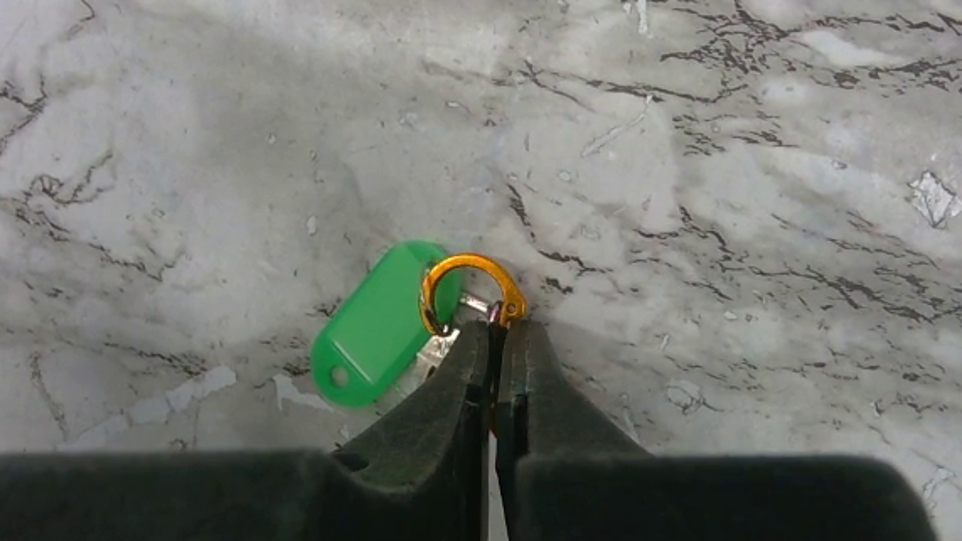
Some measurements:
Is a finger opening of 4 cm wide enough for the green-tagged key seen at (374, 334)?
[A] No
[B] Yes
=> B
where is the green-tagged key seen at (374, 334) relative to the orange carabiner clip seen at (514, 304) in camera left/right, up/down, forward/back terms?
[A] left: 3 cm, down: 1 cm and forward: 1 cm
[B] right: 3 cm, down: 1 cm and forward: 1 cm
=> A
